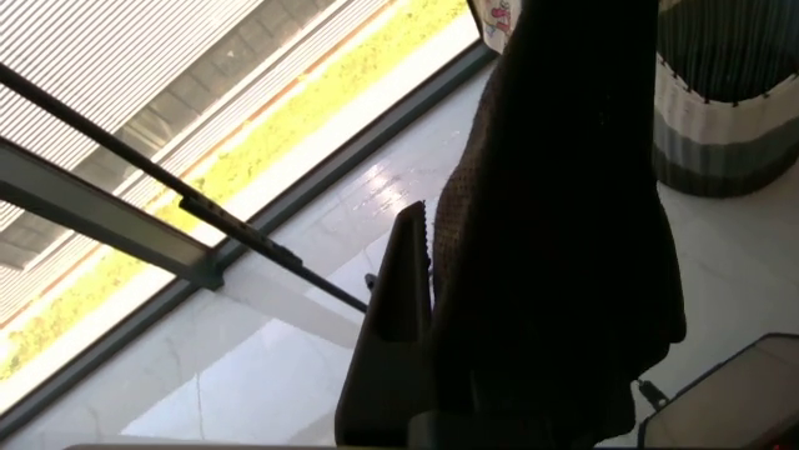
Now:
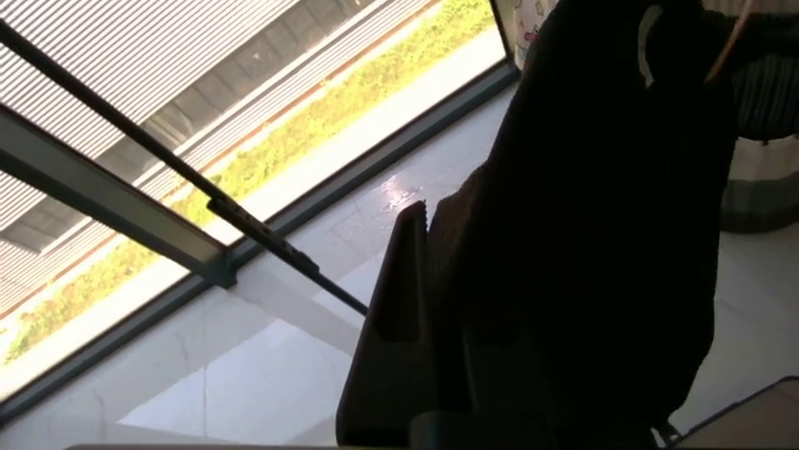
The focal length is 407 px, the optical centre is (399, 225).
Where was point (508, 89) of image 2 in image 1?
[483, 70]
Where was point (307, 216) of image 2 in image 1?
[291, 212]
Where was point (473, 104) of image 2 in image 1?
[451, 87]
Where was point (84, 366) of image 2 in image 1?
[75, 381]
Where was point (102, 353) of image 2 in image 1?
[93, 365]
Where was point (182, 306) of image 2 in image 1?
[171, 312]
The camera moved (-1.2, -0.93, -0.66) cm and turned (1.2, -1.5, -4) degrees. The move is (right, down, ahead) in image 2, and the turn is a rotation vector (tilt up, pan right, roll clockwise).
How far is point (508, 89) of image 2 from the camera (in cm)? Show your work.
In image 1: (483, 70)
Lens distortion: small
With the camera's turn undone = (483, 70) rotated by (-1.2, 1.5, 4) degrees = (504, 85)
Shift in x = 504 - 508 = -4 px, too small to triangulate
Depth by eye: about 137.7 cm
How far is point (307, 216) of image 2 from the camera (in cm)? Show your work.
In image 1: (291, 212)
Lens distortion: small
With the camera's turn undone = (291, 212) rotated by (-1.2, 1.5, 4) degrees = (303, 214)
Shift in x = 303 - 307 = -4 px, too small to triangulate
Depth by eye: about 146.2 cm
